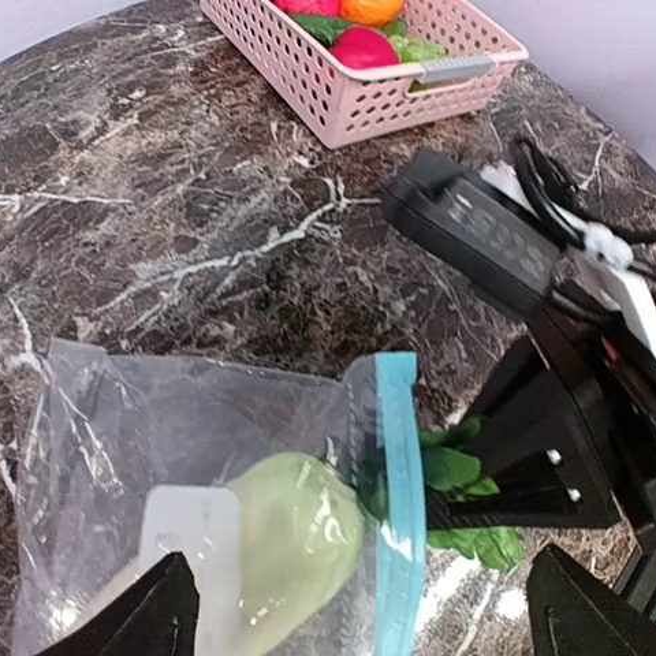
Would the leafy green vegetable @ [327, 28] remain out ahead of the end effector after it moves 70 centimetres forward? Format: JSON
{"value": false}
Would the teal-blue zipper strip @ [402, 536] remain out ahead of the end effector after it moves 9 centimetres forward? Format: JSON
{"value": false}
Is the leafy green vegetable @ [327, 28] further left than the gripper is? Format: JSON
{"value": true}
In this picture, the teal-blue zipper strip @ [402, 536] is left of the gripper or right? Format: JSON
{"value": "right"}
